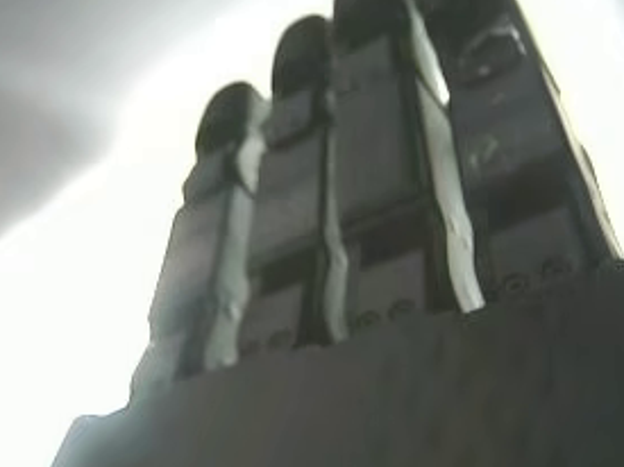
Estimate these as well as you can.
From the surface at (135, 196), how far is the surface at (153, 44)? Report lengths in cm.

6.8 cm

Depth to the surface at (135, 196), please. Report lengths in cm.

32.9 cm

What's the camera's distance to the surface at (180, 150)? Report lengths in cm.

32.0 cm

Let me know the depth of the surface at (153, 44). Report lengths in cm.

30.8 cm

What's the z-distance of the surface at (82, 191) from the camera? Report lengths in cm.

33.2 cm

